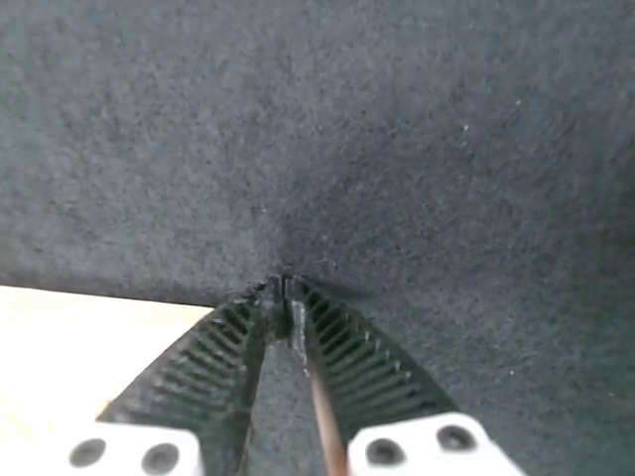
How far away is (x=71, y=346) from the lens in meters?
0.14

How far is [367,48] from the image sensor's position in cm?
10.1

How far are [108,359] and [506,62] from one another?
0.437 ft

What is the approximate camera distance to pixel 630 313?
0.393 feet

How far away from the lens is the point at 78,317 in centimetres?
13.1

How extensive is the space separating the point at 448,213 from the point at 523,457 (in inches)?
3.35

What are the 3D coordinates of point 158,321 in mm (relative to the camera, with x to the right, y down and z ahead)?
(-44, 26, 130)

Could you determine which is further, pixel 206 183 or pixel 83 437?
pixel 206 183

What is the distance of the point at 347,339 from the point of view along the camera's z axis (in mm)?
103

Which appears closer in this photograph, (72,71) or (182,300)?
(72,71)

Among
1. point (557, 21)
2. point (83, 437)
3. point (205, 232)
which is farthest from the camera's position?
point (205, 232)

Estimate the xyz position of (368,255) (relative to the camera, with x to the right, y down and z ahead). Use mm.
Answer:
(15, 6, 120)

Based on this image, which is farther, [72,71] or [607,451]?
[607,451]

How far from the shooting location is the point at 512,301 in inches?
4.78

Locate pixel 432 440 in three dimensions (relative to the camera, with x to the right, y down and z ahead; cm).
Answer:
(2.0, 3.5, 7.6)

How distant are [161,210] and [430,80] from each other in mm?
75

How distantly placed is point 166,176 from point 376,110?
0.06 meters

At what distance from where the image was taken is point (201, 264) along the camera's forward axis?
125 mm

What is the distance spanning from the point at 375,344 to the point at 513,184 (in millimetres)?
51

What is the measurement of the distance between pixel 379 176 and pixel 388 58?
0.089ft

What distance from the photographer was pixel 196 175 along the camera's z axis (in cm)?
11.5

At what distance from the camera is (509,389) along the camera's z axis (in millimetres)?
131

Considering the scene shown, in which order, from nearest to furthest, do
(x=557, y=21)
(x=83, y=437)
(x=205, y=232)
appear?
(x=83, y=437) → (x=557, y=21) → (x=205, y=232)
